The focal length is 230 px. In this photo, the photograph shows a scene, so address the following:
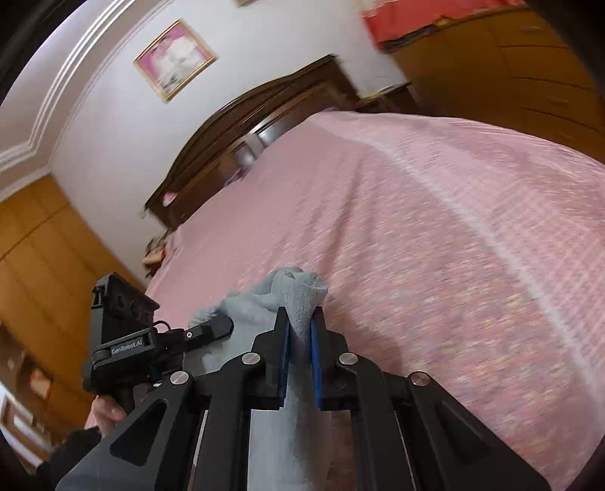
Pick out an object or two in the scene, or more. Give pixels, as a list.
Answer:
- pink bedspread [435,227]
- pants [299,295]
- dark wooden headboard [246,125]

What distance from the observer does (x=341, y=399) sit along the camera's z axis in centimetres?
6.8
